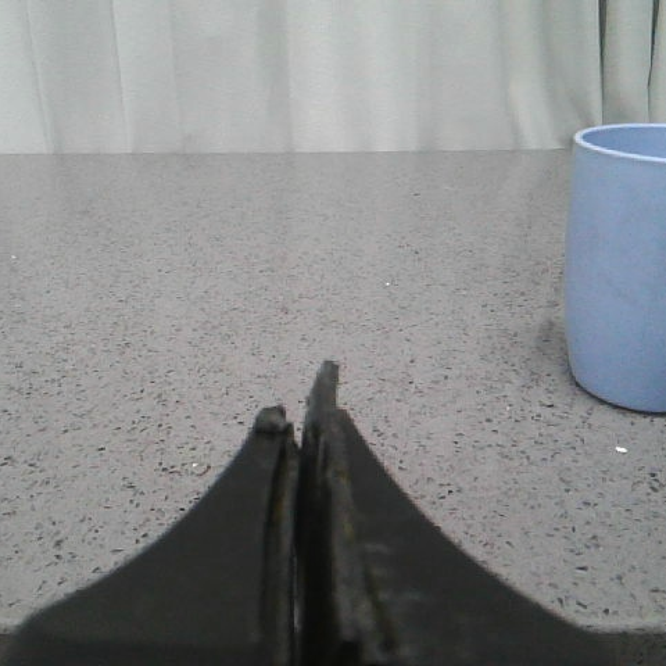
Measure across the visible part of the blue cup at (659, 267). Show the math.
Actual size ≈ 12.1 cm
Opposite edges: (659, 124), (659, 411)
Size in the image = 411 - 124 = 287 px
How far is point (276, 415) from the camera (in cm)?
11.3
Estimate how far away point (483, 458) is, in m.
0.254
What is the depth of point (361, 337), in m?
0.346
